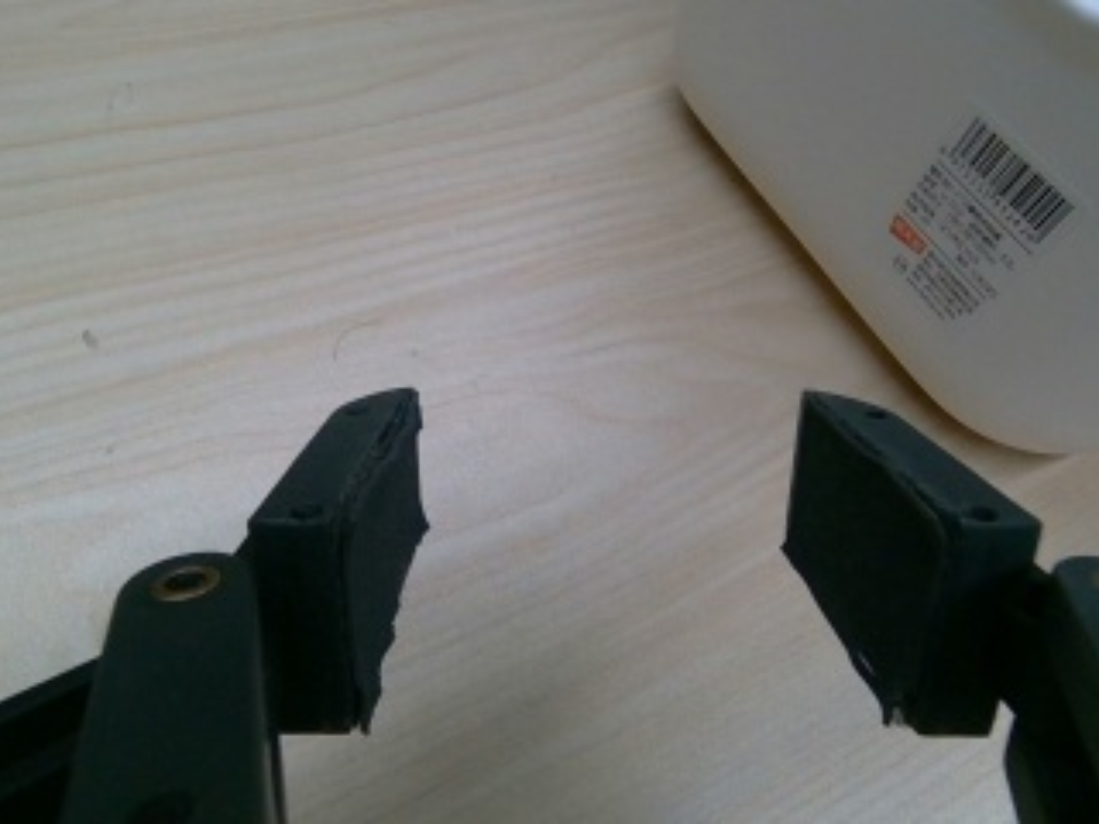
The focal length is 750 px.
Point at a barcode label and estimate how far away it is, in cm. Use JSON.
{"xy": [983, 156], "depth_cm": 13.6}
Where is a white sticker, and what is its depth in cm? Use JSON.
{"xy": [983, 214], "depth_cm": 14.0}
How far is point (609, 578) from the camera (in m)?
0.149
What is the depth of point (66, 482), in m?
0.145
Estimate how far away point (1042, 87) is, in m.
0.123
